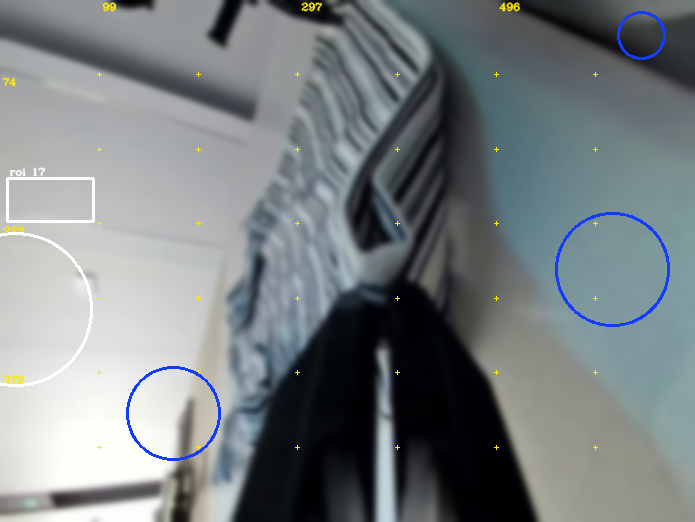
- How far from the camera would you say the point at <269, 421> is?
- 0.062 m
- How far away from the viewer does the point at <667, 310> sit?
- 0.079 m
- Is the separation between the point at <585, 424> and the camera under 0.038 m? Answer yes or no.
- no
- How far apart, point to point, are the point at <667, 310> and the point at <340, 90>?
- 0.208 m
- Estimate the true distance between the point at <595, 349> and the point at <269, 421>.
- 0.087 m
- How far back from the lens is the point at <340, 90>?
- 0.215 m
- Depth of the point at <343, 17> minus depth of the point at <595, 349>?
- 0.125 m
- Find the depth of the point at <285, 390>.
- 0.065 m
